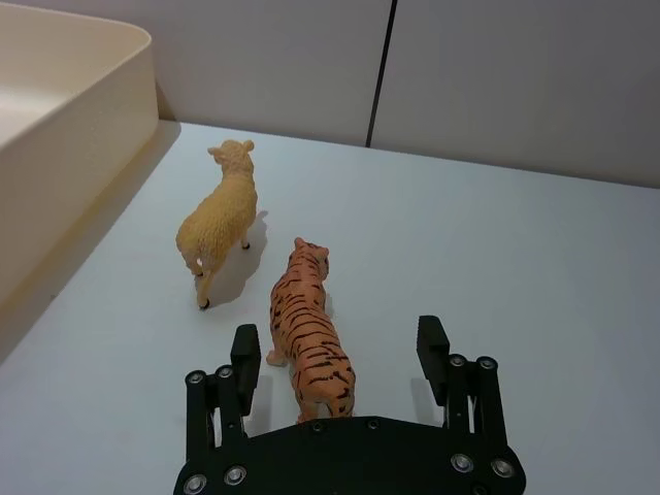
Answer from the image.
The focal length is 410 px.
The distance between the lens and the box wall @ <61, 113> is 22 cm.
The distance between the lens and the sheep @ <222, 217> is 22 cm.
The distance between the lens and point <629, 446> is 20 cm.
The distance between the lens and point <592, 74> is 34 cm.
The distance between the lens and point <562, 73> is 34 cm.
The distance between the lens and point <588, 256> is 32 cm.
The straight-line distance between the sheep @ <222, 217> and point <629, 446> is 24 cm.
